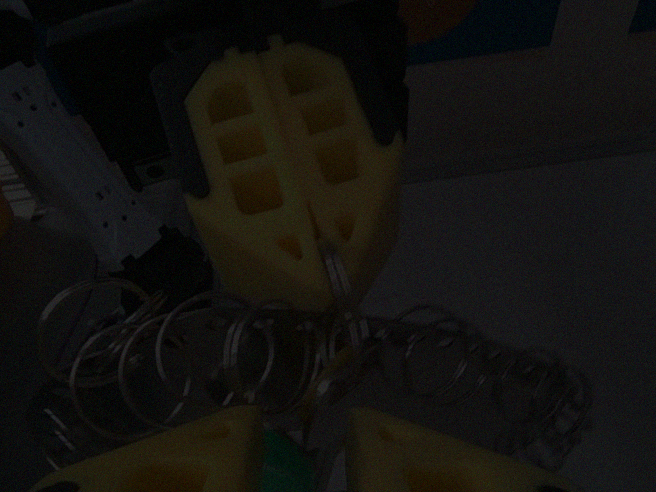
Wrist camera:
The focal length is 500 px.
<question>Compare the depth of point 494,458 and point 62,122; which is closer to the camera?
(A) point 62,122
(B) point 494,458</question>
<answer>(B)</answer>
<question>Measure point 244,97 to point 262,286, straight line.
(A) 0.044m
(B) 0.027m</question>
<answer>(A)</answer>
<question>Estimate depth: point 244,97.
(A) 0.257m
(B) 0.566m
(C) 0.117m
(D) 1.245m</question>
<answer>(C)</answer>
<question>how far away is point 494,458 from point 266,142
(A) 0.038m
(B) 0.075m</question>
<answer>(B)</answer>
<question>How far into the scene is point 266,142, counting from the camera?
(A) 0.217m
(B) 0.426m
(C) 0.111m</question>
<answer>(C)</answer>
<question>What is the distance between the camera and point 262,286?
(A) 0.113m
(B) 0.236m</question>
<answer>(A)</answer>
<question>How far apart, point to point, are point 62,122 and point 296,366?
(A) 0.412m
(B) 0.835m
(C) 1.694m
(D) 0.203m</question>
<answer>(A)</answer>
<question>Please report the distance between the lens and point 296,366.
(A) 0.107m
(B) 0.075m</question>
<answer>(A)</answer>
